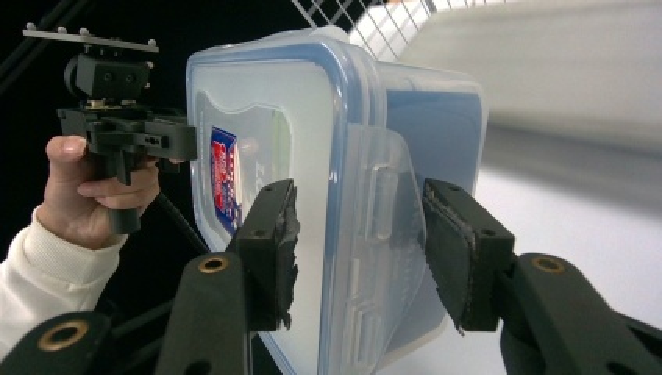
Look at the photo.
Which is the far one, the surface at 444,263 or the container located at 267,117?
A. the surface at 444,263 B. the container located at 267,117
B
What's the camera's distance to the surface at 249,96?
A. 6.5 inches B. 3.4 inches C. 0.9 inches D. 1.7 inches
A
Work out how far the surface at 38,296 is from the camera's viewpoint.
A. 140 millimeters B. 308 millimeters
B
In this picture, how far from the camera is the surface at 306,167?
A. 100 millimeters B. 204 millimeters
A
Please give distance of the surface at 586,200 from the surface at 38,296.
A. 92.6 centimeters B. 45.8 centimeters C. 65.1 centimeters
B
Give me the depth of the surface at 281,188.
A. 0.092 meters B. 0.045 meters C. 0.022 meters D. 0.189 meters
A
